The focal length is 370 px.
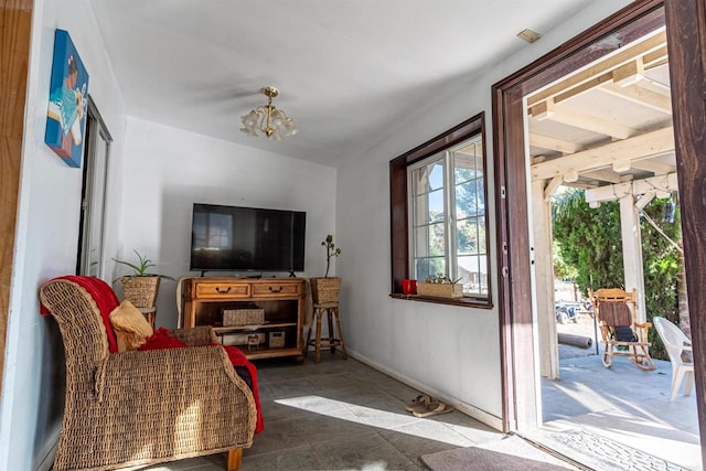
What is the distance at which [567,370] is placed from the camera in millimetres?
3883

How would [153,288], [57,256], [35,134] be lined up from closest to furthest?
[35,134] < [57,256] < [153,288]

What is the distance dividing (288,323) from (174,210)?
171cm

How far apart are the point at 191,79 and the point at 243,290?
190 centimetres

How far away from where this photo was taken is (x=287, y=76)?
8.93 ft

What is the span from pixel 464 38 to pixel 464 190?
1.11 m

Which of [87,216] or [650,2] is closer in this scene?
[650,2]

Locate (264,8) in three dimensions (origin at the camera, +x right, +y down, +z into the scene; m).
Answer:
(-0.49, -1.25, 2.03)

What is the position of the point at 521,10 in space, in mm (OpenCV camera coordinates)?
(868, -1161, 1904)

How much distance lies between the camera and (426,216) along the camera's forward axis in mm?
3334

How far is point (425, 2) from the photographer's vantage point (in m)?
1.90

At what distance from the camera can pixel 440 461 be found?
185 centimetres

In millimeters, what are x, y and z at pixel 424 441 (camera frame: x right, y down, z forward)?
(400, 1159, 2074)

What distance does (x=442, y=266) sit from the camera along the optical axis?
3.08 m

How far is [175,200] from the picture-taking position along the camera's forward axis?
155 inches

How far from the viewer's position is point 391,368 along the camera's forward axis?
11.1 feet

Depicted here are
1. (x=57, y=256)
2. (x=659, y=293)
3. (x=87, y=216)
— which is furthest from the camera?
(x=659, y=293)

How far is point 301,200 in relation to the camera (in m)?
4.58

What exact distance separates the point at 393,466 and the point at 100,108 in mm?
2931

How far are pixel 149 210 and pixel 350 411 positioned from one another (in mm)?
2854

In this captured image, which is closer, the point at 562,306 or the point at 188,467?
the point at 188,467

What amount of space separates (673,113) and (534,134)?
237 centimetres
